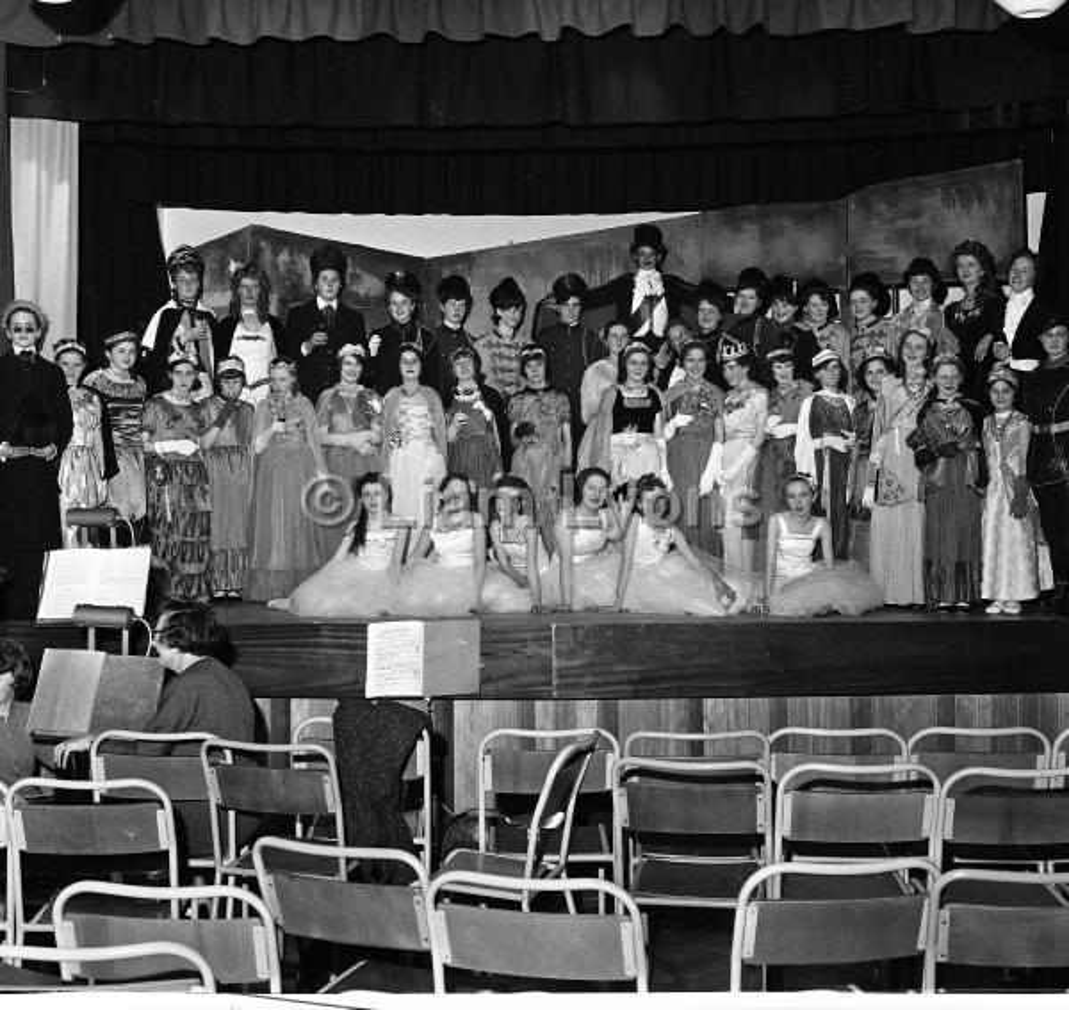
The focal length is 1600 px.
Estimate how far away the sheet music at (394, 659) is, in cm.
575.0
